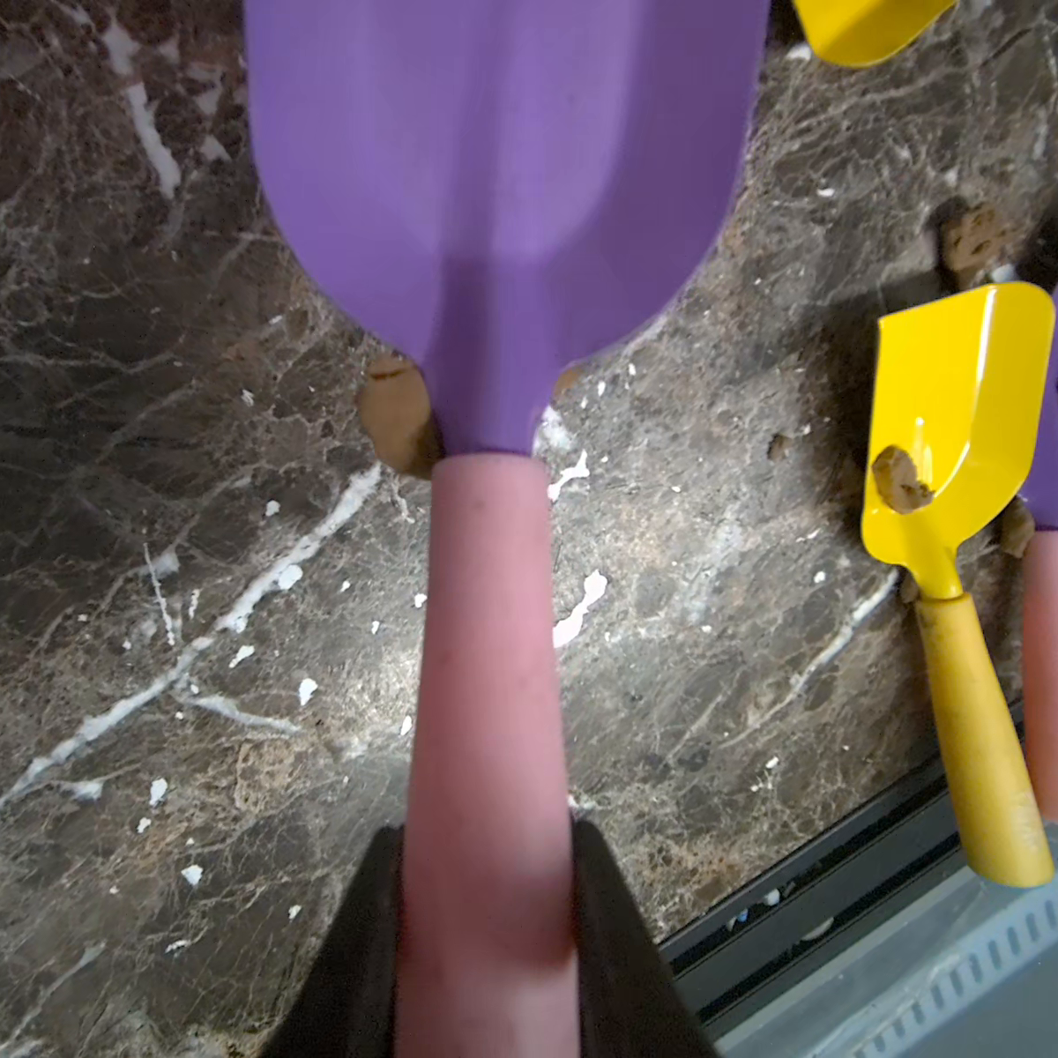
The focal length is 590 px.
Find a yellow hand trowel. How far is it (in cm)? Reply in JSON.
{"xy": [966, 350], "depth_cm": 20.3}
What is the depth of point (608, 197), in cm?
9.6
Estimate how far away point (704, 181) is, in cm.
9.3
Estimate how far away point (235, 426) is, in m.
0.174
